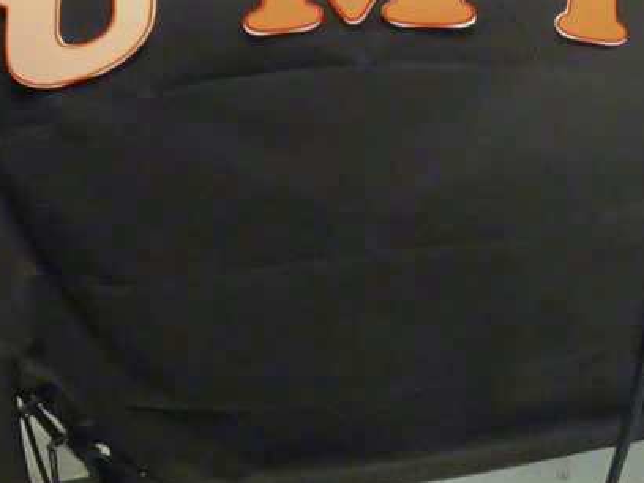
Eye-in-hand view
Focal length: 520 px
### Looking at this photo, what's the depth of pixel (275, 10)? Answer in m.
Somewhere near 0.770 m.

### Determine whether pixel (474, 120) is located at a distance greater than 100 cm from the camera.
no

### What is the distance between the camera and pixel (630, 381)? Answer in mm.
Close to 1015 mm.

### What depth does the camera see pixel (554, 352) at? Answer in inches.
Roughly 38.5 in.

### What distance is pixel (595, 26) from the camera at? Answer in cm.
Roughly 78.6 cm from the viewpoint.

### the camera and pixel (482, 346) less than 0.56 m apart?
no

